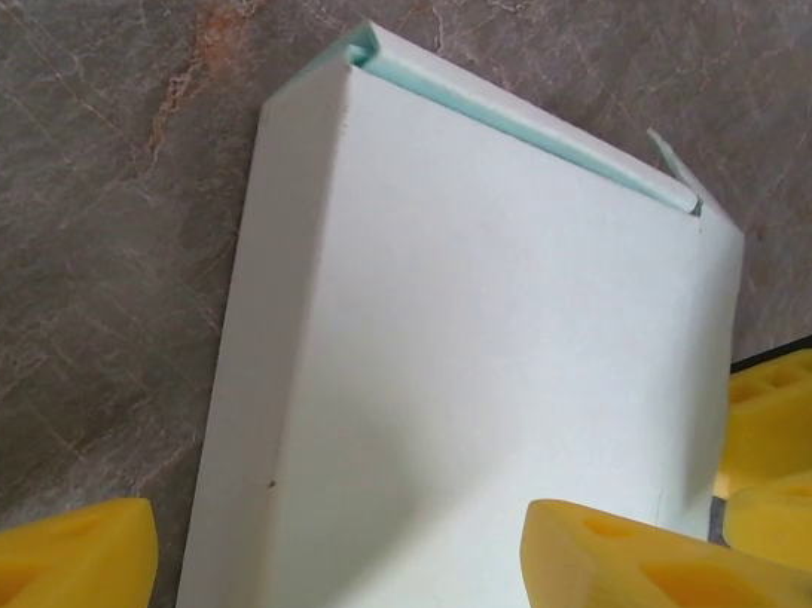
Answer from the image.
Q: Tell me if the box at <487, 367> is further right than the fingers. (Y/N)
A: Y
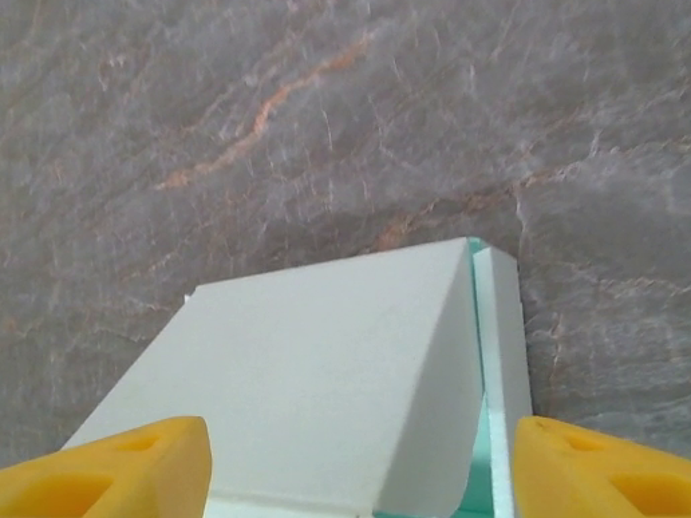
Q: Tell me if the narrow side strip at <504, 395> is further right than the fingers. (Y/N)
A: Y
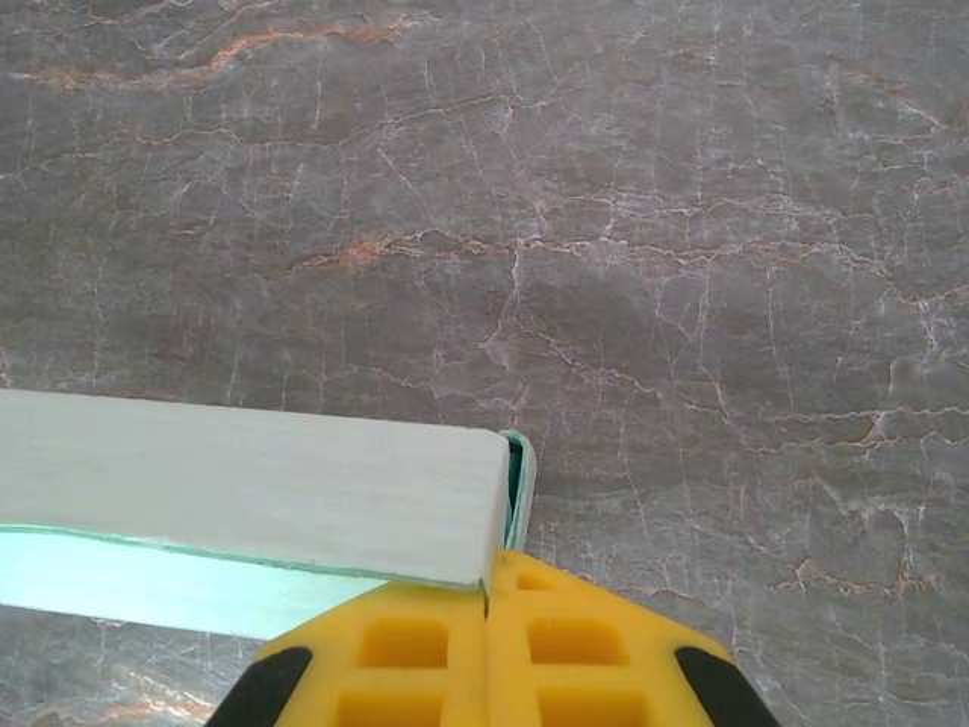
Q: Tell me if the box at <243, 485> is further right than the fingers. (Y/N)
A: N
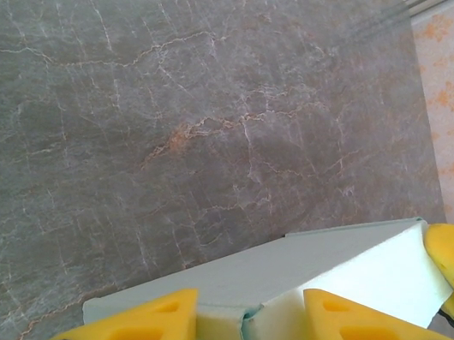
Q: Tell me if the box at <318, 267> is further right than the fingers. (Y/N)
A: Y
